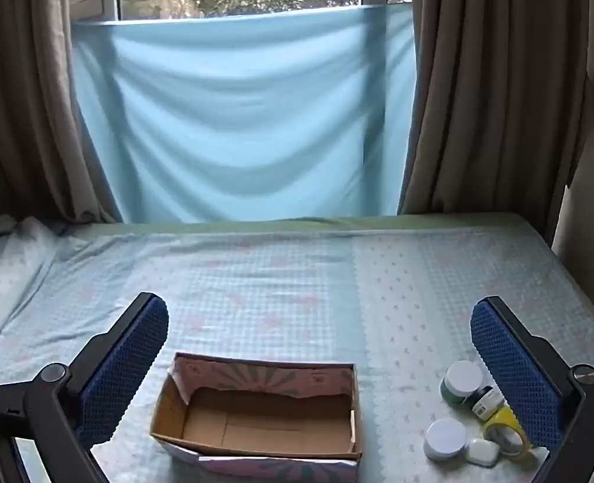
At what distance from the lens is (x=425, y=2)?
76.1cm

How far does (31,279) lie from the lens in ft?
2.879

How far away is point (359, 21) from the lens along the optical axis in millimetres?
971

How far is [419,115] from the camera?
95.9cm

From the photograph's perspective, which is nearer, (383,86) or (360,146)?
(383,86)

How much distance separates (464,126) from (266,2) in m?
0.745

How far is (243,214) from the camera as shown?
54.13 inches

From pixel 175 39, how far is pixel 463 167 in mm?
1026

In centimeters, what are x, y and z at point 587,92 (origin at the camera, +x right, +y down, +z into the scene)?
(86.8, -41.7, 75.1)

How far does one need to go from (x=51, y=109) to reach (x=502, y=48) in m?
1.380

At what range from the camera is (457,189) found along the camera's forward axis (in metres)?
1.071

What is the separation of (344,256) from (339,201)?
16.72 inches

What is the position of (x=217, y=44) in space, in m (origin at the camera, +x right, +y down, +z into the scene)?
(-0.270, -0.627, 1.025)

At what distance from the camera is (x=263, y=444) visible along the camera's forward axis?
0.560m

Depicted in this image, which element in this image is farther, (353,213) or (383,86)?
(353,213)

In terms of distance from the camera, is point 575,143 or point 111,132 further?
point 111,132

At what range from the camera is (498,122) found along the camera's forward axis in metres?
0.929

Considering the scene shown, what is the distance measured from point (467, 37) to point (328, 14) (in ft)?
1.456

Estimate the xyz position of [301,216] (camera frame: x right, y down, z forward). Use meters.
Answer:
(0.019, -0.097, 1.368)

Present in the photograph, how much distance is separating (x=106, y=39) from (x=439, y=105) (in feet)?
3.723

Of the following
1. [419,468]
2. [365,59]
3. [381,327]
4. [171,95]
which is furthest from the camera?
[171,95]

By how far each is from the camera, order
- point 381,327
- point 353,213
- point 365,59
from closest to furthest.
1. point 381,327
2. point 365,59
3. point 353,213

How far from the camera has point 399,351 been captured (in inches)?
27.67
